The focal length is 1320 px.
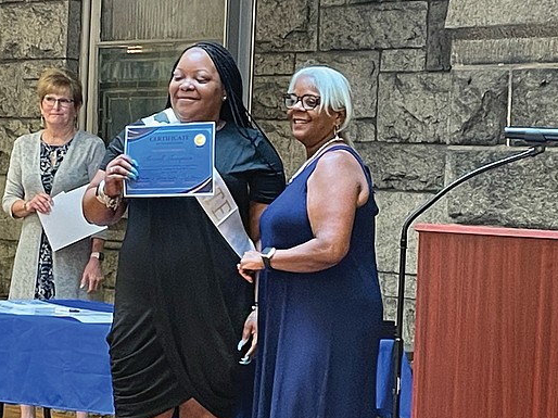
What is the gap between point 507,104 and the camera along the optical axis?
4.17 meters

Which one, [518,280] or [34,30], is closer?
[518,280]

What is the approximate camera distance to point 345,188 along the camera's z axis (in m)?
3.13

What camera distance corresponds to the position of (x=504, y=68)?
13.7 ft

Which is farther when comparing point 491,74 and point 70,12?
point 70,12

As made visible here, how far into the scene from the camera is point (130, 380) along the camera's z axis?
3.39 metres

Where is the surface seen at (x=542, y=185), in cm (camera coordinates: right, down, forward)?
(81, -7, 408)

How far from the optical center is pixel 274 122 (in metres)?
5.99

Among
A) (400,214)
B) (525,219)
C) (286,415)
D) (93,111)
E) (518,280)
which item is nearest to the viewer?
(518,280)

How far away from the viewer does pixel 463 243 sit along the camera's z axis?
2615 mm

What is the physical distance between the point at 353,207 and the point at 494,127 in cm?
123

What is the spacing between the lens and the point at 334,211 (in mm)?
3092

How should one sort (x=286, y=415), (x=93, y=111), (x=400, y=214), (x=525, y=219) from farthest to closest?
(x=93, y=111) → (x=400, y=214) → (x=525, y=219) → (x=286, y=415)

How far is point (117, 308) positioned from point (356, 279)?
665 millimetres

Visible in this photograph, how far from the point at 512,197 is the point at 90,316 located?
1401 millimetres

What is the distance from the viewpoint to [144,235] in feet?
11.1

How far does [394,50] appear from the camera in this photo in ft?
18.5

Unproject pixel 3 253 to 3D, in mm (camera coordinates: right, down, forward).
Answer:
(-1461, 236, 6985)

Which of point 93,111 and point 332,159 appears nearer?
point 332,159

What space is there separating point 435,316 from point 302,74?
887mm

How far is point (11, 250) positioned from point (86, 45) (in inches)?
45.5

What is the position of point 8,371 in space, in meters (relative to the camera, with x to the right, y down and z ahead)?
(-0.87, 0.52, 4.21)

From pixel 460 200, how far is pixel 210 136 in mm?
1238
